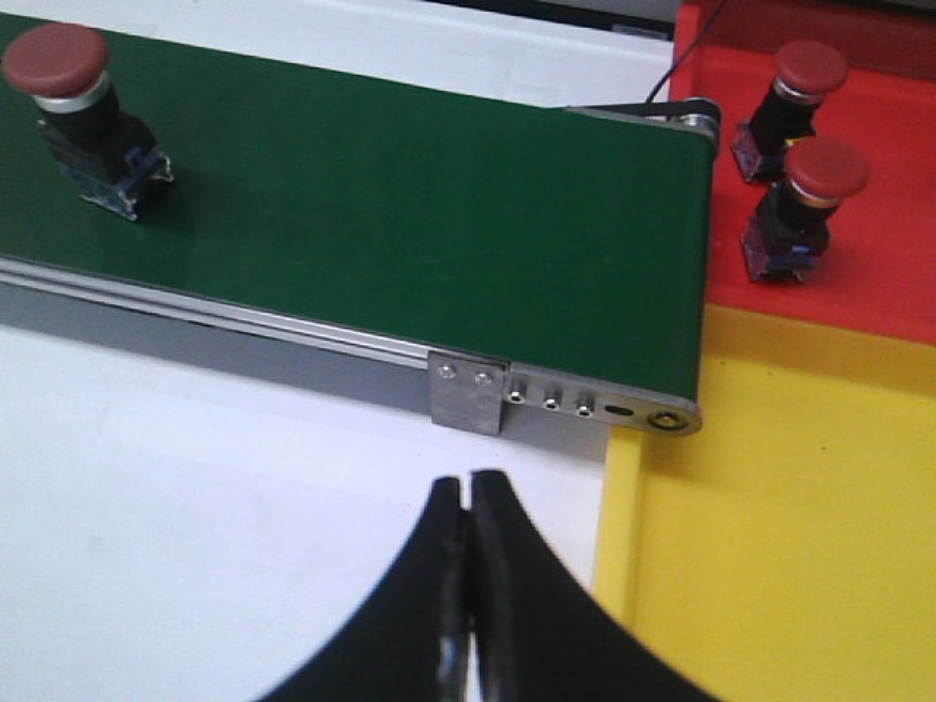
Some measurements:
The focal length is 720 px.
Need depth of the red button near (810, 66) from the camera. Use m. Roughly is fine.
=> I'd say 0.38 metres.
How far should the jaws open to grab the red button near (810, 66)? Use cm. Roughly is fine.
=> The red button near (810, 66): about 4 centimetres.
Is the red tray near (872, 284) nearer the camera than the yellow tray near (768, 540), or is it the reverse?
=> The yellow tray.
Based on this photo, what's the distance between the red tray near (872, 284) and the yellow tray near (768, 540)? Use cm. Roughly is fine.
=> 17 centimetres or so.
